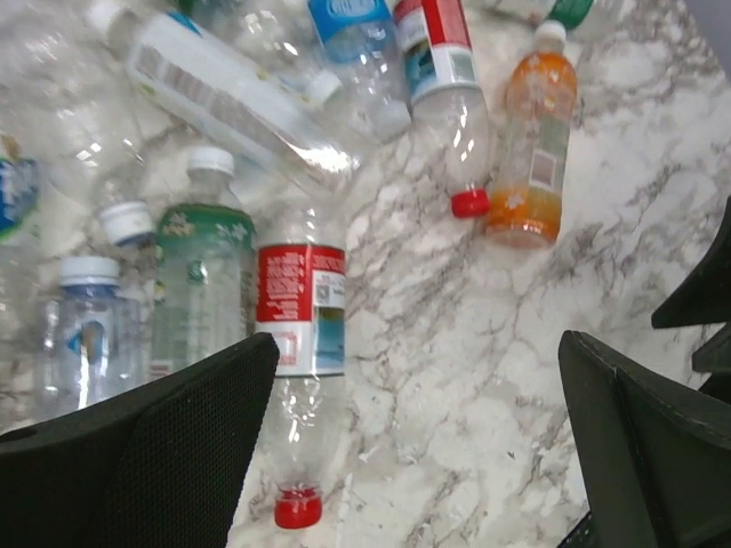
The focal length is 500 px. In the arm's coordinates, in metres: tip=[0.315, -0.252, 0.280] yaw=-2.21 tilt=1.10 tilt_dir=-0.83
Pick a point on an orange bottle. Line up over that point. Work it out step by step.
Orange bottle: pixel (541, 88)
Going straight down, the gripper lands at: (323, 362)
Gap right in the image ~ 0.179 m
Gap up in the image ~ 0.240 m
Image right, in the arm's axes = (cos(yaw), sin(yaw)) = (cos(-2.21), sin(-2.21)) = (-0.597, -0.803)
Image up, in the arm's axes = (-sin(yaw), cos(yaw)) = (0.803, -0.597)
Move = gap right * image right + gap up * image up = 0.179 * (-0.597, -0.803) + 0.240 * (0.803, -0.597) = (0.086, -0.287) m
Target = tip + move = (0.315, -0.252) + (0.086, -0.287) = (0.401, -0.539) m
Distance to move = sqrt(0.086**2 + (-0.287)**2) = 0.300 m
Lined up already (within 0.02 m)? 0.300 >= 0.02, so no
